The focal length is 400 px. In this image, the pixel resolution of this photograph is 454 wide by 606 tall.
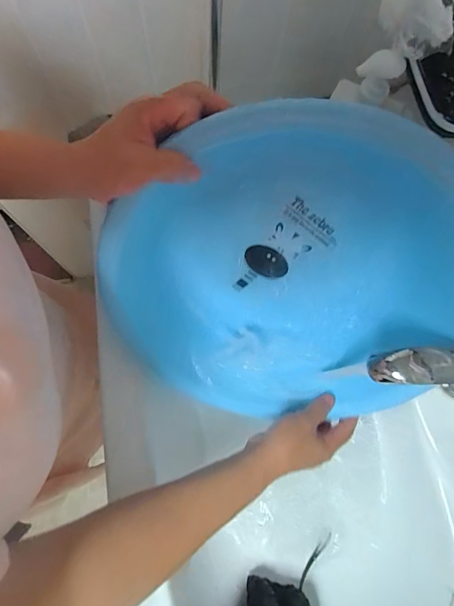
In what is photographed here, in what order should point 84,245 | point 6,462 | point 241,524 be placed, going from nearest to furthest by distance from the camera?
1. point 6,462
2. point 241,524
3. point 84,245

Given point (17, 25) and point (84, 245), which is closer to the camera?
point (17, 25)

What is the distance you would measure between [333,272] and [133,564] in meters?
0.343

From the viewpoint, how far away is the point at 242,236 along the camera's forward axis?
0.457m

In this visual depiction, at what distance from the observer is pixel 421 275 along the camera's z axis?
412 mm

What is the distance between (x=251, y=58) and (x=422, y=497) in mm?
599

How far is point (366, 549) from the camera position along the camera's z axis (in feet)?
1.745

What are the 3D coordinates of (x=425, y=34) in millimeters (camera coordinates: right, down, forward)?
(162, -225, 329)

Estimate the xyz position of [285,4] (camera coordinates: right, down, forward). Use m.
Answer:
(0.063, -0.334, 0.427)

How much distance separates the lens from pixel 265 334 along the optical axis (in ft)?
1.675

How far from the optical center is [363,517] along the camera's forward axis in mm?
549

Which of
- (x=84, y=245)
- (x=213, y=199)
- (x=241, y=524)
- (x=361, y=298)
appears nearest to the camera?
(x=213, y=199)

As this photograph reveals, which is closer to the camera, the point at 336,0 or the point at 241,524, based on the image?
the point at 336,0

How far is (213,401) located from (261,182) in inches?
10.55

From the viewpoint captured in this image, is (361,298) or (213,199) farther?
(361,298)

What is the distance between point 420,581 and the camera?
0.505 meters

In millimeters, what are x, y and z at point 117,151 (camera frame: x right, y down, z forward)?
(-80, -111, 274)

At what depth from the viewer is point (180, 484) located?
1.216 ft

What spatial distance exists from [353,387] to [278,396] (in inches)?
3.46

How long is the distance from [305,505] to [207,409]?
19.0 cm

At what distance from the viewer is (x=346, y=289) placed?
46.9 cm

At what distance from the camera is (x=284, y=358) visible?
19.82 inches

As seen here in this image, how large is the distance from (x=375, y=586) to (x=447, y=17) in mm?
595
